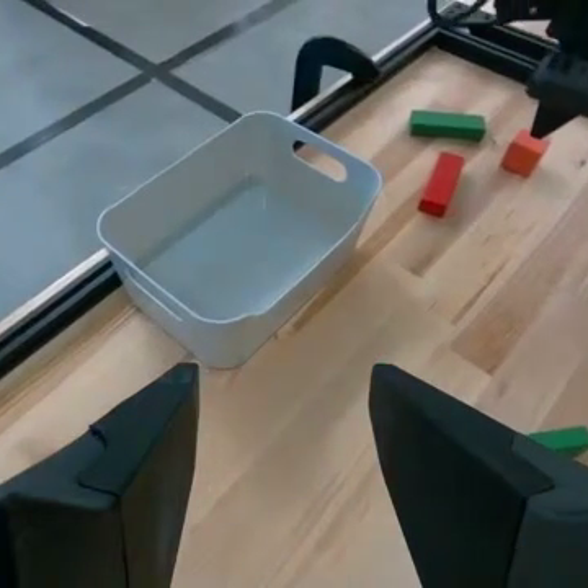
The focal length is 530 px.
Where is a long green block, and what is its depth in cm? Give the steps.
Pixel: (449, 124)
Endpoints: (410, 121), (486, 129)
Apparent size = sqrt((486 - 410)^2 + (129 - 121)^2) = 76 px
Actual size: about 7.8 cm
Distance = focal length * actual size / apparent size = 530 * 7.8 / 76 = 54.4 cm
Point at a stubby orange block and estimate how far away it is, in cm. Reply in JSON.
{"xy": [520, 147], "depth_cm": 51.4}
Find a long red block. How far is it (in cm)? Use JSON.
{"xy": [440, 190], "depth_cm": 49.4}
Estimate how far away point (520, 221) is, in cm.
48.8
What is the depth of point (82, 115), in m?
2.021
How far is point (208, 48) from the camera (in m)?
2.293
